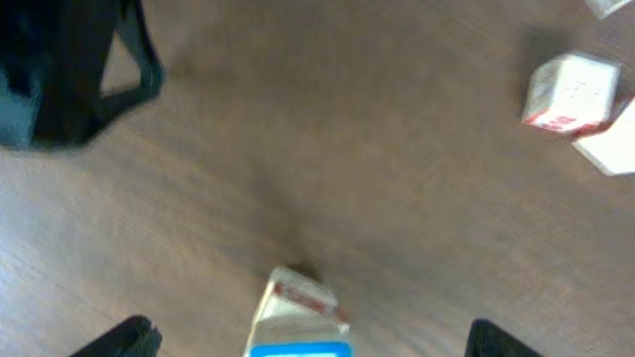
the desk near x=394, y=192 distance from lens:
25.0 centimetres
pixel x=41, y=45 depth from viewpoint:
10.3 centimetres
which farther pixel x=521, y=199 vs pixel x=283, y=350:
pixel x=521, y=199
relative depth pixel x=180, y=80 wrt pixel x=29, y=44:
14.3 centimetres
further back: pixel x=87, y=219 or pixel x=29, y=3:
pixel x=87, y=219
Euclidean pixel x=29, y=44–the desk near x=394, y=192:
18.8 centimetres
